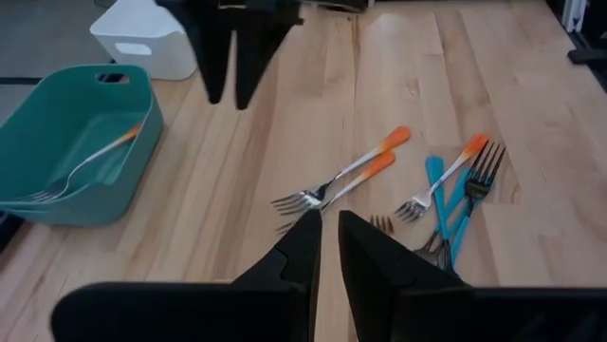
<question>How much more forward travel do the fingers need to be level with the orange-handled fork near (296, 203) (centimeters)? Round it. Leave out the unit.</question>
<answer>22</answer>
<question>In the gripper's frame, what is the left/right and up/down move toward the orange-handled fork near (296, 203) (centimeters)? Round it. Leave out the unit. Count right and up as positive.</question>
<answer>[-2, -9]</answer>
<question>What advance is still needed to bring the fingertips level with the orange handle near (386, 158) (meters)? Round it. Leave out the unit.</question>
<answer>0.26</answer>
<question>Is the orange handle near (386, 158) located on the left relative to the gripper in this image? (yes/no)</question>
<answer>no</answer>
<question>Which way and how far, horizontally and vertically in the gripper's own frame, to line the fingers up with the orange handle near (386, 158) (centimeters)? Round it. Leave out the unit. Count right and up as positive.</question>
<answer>[9, -5]</answer>
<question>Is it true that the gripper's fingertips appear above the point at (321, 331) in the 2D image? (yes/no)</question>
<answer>yes</answer>
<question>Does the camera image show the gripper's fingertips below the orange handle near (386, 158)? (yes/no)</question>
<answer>yes</answer>
